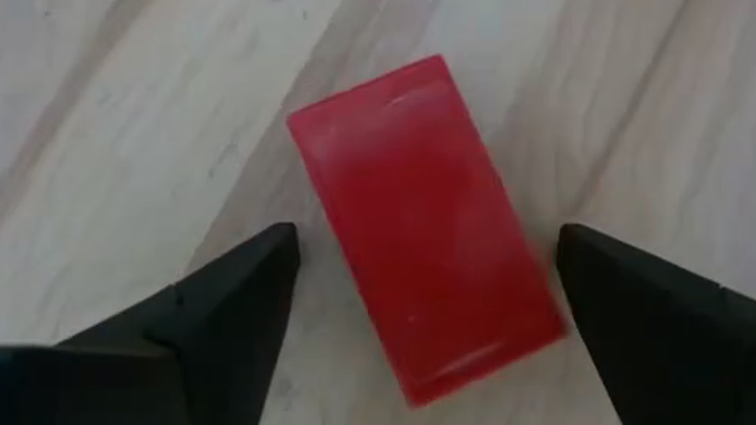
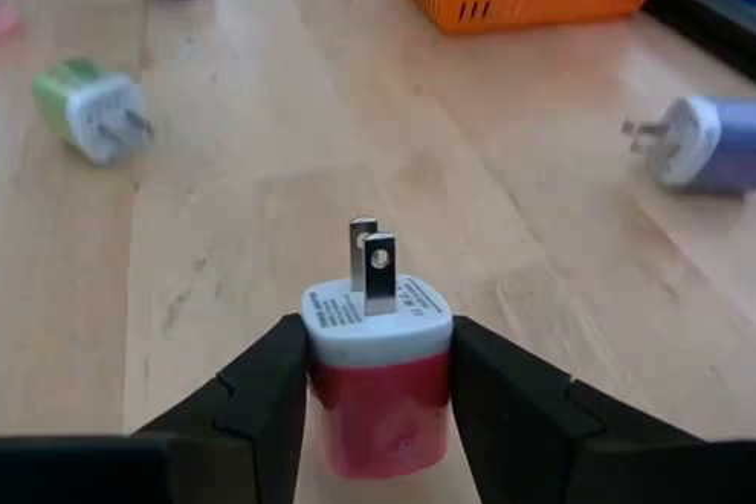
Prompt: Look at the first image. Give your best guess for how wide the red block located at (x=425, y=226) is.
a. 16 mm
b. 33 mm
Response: b.

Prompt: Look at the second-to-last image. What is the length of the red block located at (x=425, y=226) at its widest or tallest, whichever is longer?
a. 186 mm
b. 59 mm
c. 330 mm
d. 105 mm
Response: b.

